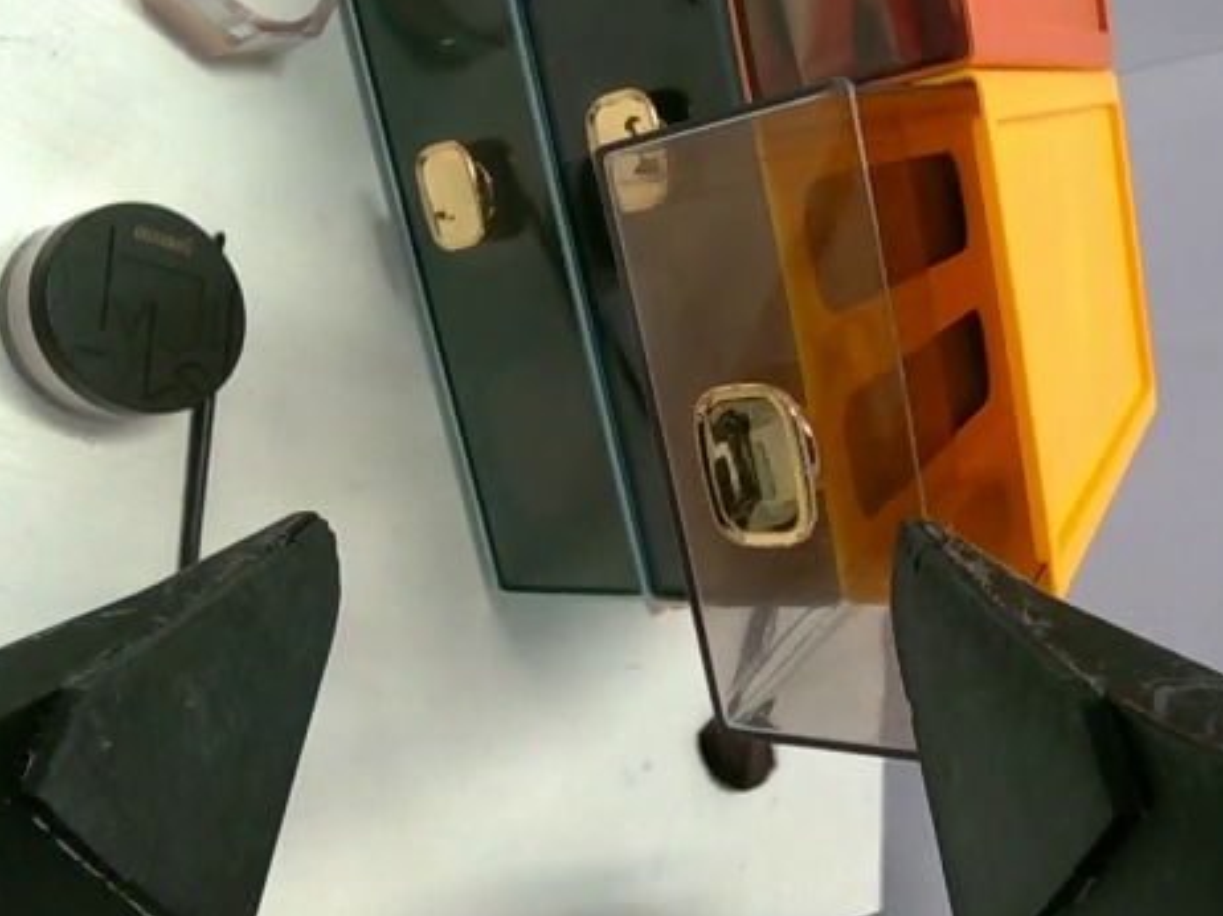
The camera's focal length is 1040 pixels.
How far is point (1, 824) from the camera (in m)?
0.073
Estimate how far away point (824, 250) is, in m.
0.220
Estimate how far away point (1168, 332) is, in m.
0.823
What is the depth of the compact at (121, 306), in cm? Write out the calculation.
Actual span ≈ 6.0 cm
Endpoints: (121, 205), (121, 414)
Span in pixels = 414 - 205 = 209 px
Depth = focal length × actual span / span in pixels = 1040 × 6.0 / 209 = 29.9 cm
